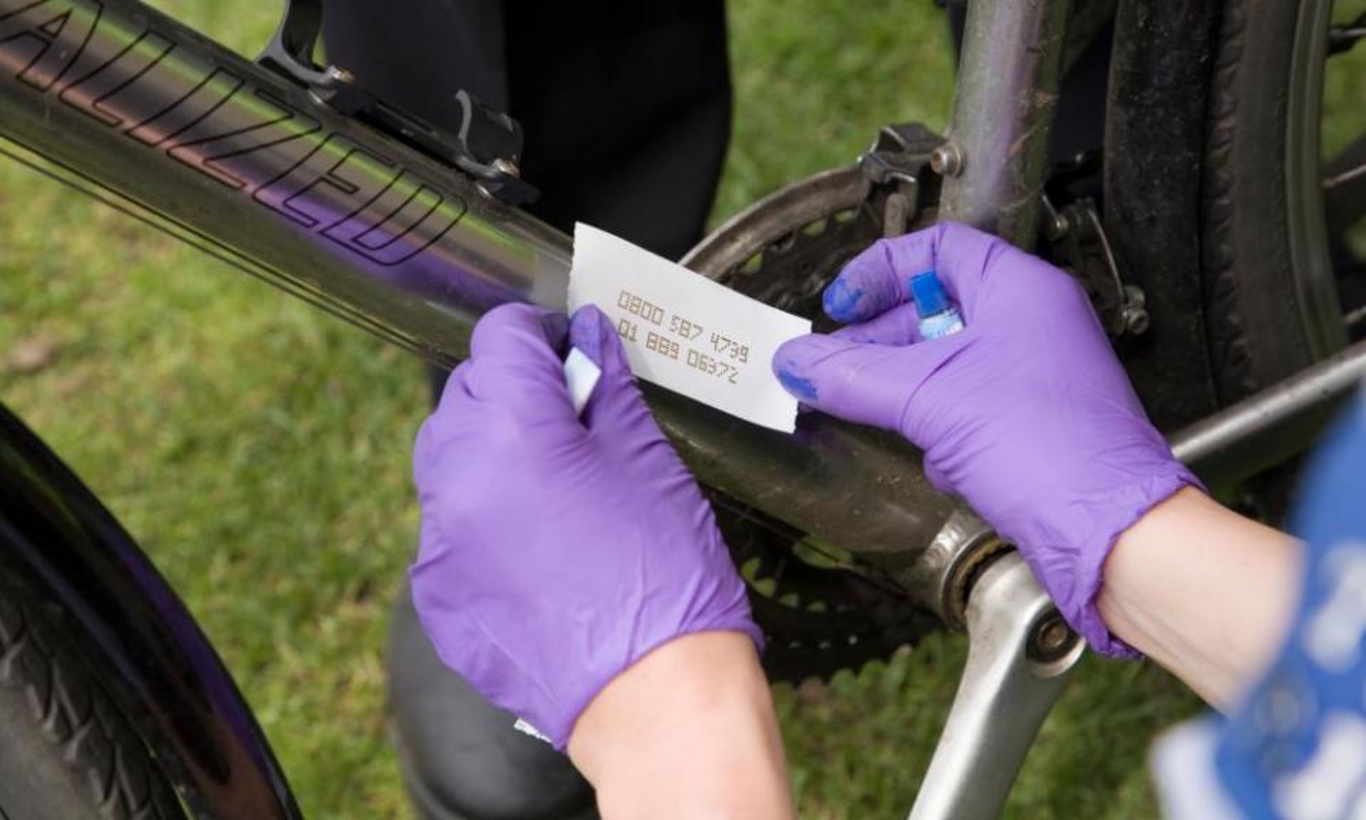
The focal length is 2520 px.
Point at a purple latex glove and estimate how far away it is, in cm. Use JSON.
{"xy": [557, 523], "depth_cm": 84.0}
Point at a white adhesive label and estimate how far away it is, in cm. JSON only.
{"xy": [687, 329], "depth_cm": 92.9}
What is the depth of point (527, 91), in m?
1.10
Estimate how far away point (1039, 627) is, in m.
0.96
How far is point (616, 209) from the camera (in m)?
1.20
